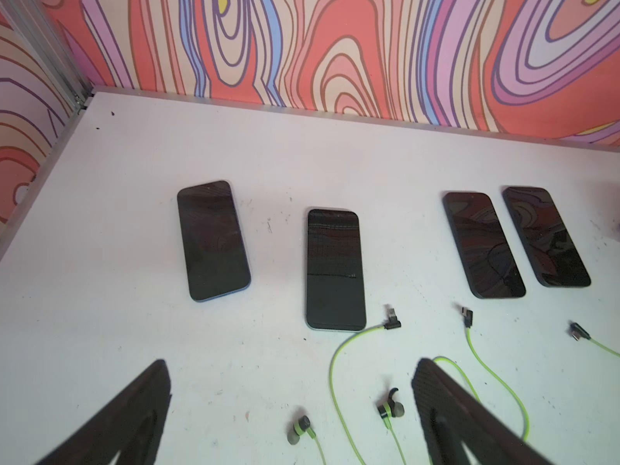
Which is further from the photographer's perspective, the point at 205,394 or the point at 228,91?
the point at 228,91

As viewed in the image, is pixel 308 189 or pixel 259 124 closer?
pixel 308 189

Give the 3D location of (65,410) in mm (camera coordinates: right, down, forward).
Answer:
(-235, 160, 232)

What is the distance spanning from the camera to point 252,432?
251 millimetres

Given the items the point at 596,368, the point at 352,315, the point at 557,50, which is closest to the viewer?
the point at 352,315

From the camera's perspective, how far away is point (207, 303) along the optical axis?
0.29 m

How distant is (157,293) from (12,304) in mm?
153

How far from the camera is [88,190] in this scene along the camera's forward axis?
0.33m

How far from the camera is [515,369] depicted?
1.045 ft

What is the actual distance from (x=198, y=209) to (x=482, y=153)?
472 millimetres

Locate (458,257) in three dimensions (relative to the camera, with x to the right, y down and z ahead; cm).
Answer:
(19.9, 3.2, 37.1)

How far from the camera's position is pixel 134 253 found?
30.3 centimetres

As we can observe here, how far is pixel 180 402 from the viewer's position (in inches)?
9.86

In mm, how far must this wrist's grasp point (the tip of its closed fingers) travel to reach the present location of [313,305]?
212

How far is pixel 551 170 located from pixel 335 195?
0.39 meters

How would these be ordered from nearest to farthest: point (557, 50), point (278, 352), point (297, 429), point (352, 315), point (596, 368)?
point (297, 429) < point (278, 352) < point (352, 315) < point (596, 368) < point (557, 50)

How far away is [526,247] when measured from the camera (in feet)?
1.29

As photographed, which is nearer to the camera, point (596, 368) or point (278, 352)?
point (278, 352)

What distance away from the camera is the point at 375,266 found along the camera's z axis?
346 mm

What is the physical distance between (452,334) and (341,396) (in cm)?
15.1

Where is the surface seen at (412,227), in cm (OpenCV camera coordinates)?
(14.2, -0.7, 38.1)

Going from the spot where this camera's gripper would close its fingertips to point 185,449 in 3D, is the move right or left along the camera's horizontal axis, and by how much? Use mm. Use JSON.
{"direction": "left", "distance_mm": 110}

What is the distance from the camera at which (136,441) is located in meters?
0.08

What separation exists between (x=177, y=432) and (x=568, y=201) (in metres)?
0.62

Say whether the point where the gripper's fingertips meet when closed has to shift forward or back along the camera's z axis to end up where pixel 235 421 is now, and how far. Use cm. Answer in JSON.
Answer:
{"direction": "forward", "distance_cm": 15.6}

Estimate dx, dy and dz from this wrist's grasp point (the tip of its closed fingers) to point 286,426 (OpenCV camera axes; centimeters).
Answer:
(-1.6, 13.0, 16.2)

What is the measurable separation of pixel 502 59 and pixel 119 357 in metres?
0.64
